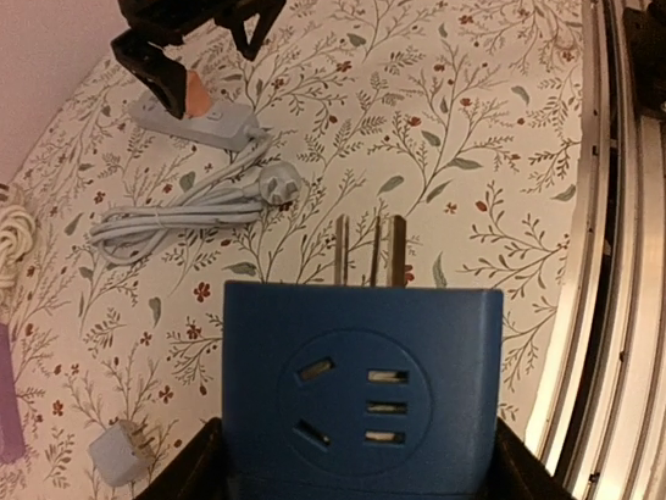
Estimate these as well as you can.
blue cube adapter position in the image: 362,400
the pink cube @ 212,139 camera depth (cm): not visible
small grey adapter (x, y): 118,455
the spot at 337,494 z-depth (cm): 8
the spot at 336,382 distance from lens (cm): 8
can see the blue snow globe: N
